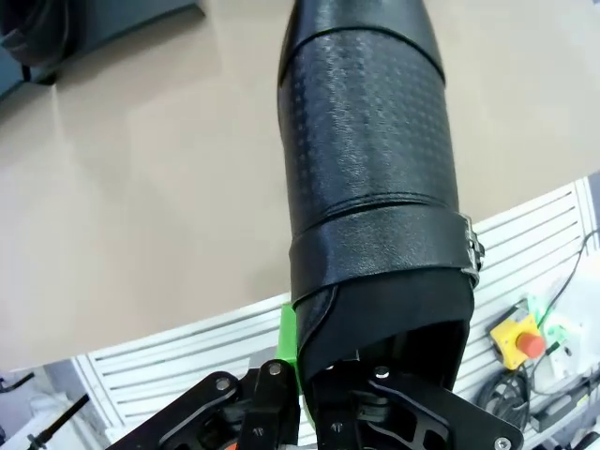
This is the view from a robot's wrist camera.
<question>How far away does pixel (178, 323) sit from the point where this was shot?</question>
<answer>Approximately 36 centimeters</answer>
<question>What distance separates pixel (188, 54) from the camera?</question>
<answer>Approximately 34 centimeters</answer>
<question>What depth would a depth sensor at the camera report for pixel (230, 97)?</question>
<answer>Approximately 35 centimeters</answer>
<question>How far apart are pixel (207, 16) and pixel (230, 97) in real space, point to point?</question>
<answer>Approximately 11 centimeters</answer>
<question>distance camera pixel (207, 16)</question>
<answer>Approximately 34 centimeters</answer>
<question>Which of the two, pixel (397, 222) or pixel (187, 256), is further from the camera?</question>
<answer>Pixel (187, 256)</answer>
<question>Report the depth value at pixel (407, 61).</question>
<answer>Approximately 11 centimeters</answer>
